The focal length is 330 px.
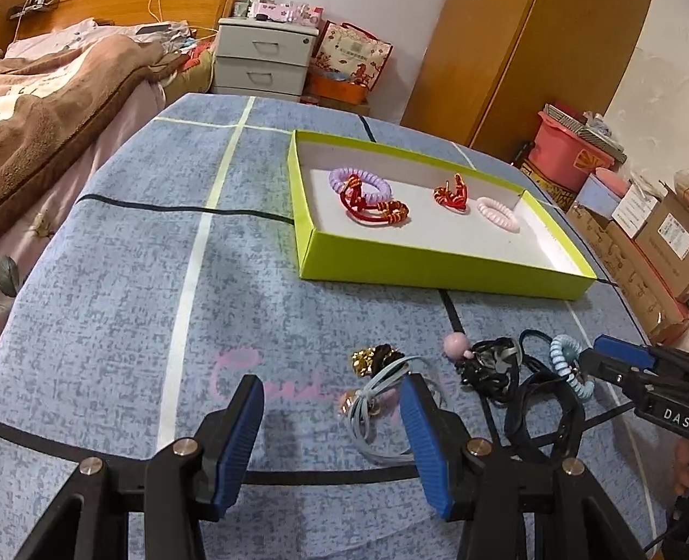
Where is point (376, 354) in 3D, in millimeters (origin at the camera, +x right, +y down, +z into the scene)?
(15, 35, 155)

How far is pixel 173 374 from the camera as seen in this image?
0.408ft

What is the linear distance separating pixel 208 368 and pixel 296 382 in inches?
1.57

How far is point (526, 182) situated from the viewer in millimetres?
480

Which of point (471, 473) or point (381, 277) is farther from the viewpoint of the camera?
point (381, 277)

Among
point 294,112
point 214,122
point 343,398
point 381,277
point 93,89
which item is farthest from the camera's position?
point 93,89

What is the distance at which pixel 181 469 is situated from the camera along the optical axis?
0.062 metres

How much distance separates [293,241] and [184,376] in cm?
11.1

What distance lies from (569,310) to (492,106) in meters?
1.018

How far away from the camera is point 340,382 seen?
0.150m

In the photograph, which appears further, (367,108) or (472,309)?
(367,108)

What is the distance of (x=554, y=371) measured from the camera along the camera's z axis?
195mm

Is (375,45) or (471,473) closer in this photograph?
(471,473)

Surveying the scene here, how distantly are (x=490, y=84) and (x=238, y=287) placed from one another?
3.900 feet

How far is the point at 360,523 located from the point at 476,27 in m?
1.536

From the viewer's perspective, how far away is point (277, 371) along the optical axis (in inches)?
5.64

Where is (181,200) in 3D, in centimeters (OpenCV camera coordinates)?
(-11.1, -5.6, 20.6)

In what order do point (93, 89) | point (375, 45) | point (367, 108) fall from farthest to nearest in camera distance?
point (367, 108), point (375, 45), point (93, 89)

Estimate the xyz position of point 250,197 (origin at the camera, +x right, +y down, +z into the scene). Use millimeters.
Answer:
(-67, -60, 228)

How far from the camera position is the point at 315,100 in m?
1.425

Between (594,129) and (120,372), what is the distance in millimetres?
1386

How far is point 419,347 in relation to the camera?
0.178 metres

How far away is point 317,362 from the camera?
15.4 cm
